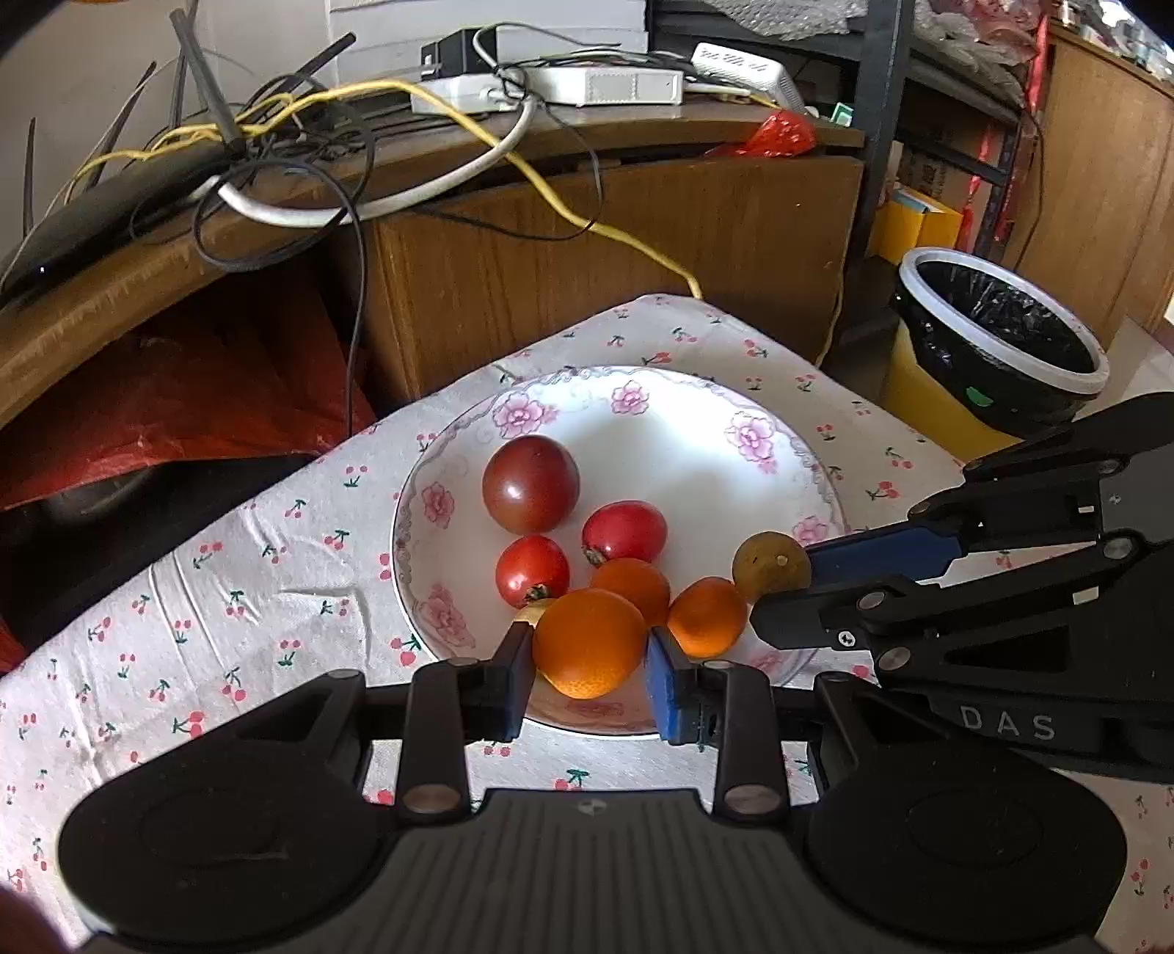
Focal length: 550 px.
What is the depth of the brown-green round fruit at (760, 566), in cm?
17.9
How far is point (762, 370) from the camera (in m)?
0.322
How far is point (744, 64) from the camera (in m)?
0.391
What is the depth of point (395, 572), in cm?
19.3
